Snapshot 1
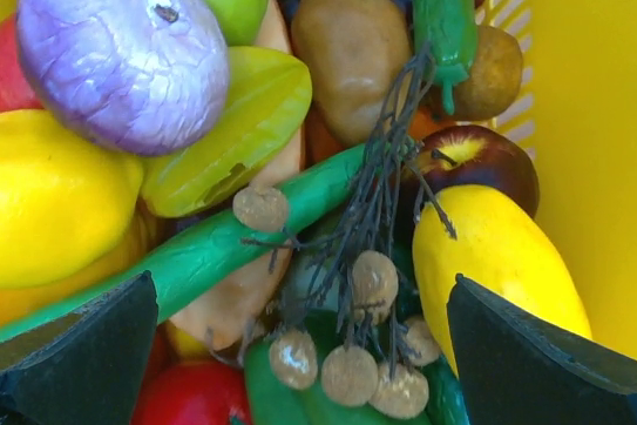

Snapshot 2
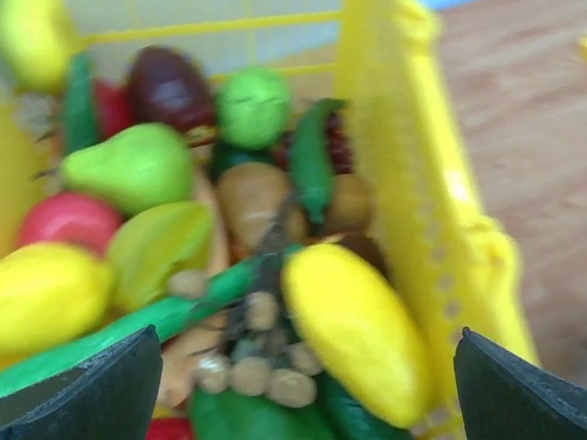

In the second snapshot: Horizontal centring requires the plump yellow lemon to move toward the right.
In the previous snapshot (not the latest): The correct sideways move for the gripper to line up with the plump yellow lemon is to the left.
